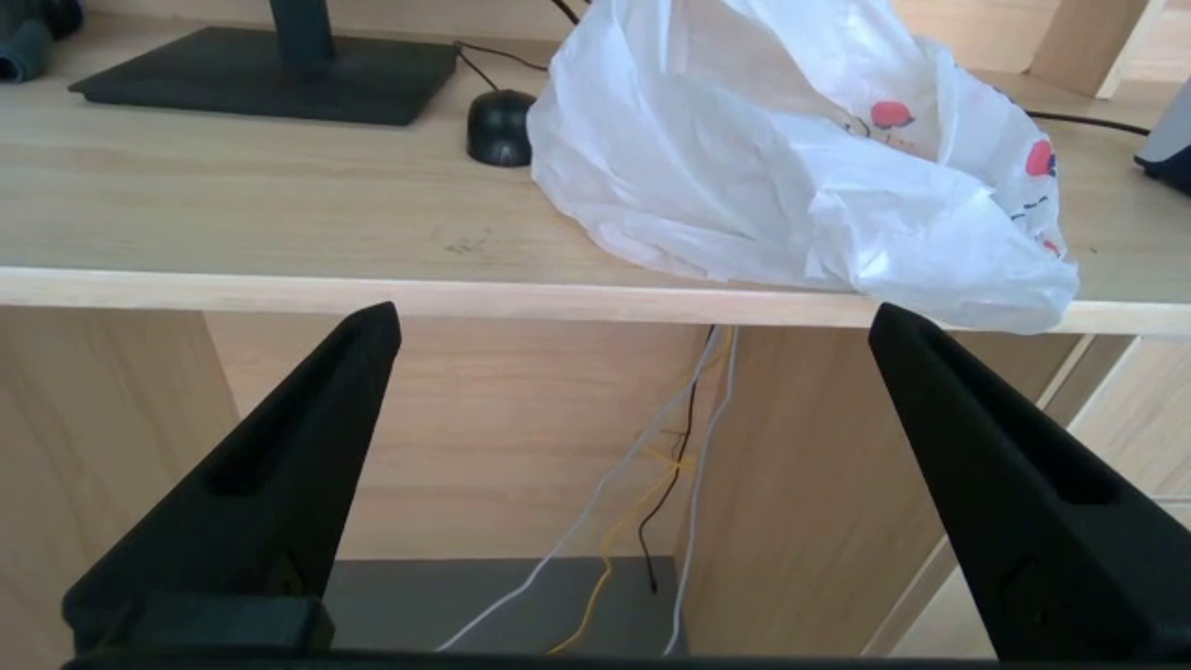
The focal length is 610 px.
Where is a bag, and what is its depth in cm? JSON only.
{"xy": [801, 149], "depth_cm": 19.9}
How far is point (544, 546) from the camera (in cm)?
105.8
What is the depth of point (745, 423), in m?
0.739
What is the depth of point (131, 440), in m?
0.661
